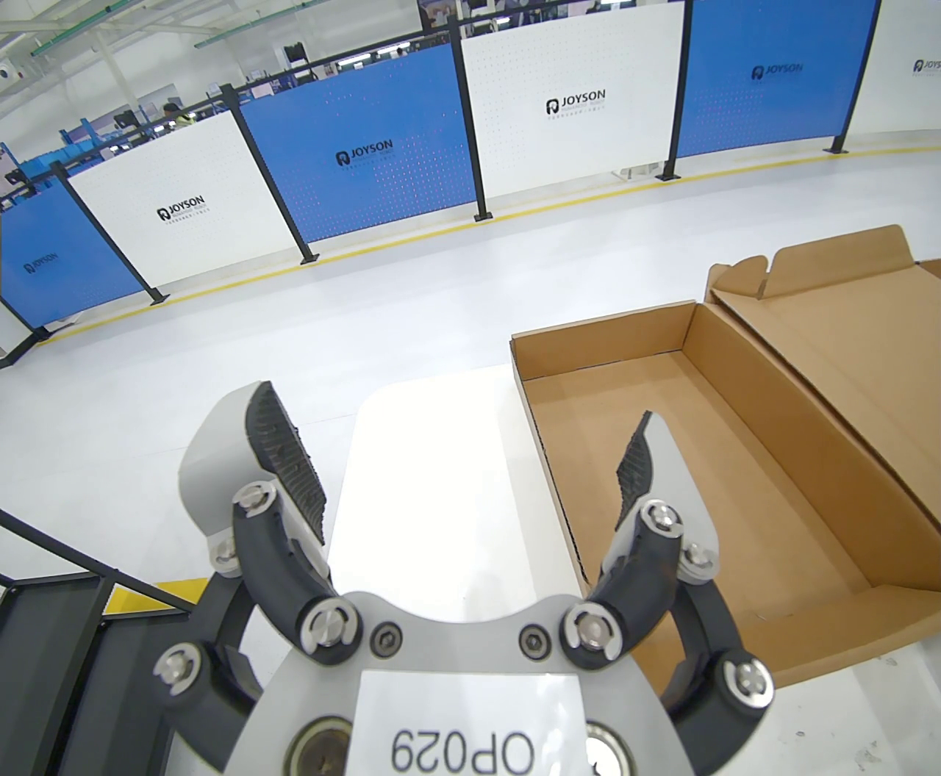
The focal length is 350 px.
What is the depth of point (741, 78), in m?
2.044
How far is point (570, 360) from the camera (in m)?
0.402
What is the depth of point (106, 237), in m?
2.326
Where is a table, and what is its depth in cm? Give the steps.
Position in the image: (426, 498)
Edge pixels: (333, 534), (543, 472)
Size in the image = √((543 - 333)² + (534 - 472)²) = 219 px
Real size ≈ 20.8 cm
Depth = focal length · real size / size in the image = 350 · 20.8 / 219 = 33.2 cm
